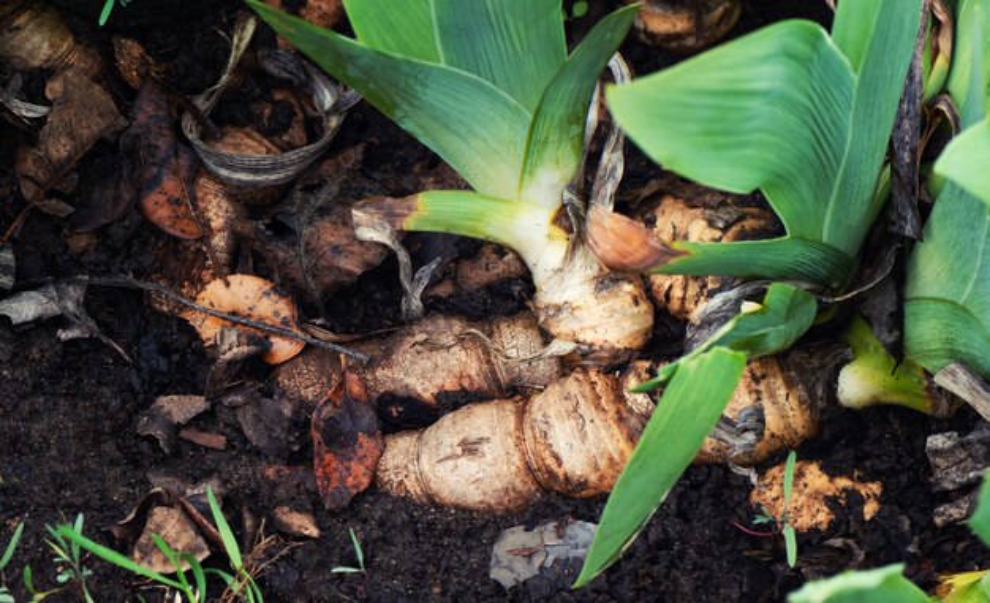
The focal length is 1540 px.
When you look at this picture and think about how far things are from the camera, which would you say is nearer, the green leaf located at (750, 119) or the thin twig? Reply in plain English.
Answer:
The green leaf is closest.
Estimate the thin twig's real width, not how big it looks in the image. Use mm. Reply in plain English.
Answer:
I'd say 2 mm.
How far away does the green sprout located at (783, 516) sit from the point where this was shot in mm? Reply in plain English.
Answer:
That's 509 mm.
the depth at the green shoot located at (691, 413) in mm? Reply in plain English.
Answer:
It's about 410 mm away.
To pick up the green shoot located at (691, 413), how wide is it across in mm? Reply in plain English.
Answer:
About 22 mm across.
Planning a pinch grasp: is the green leaf located at (750, 119) narrower than the 30 mm finger gap?
Answer:
No
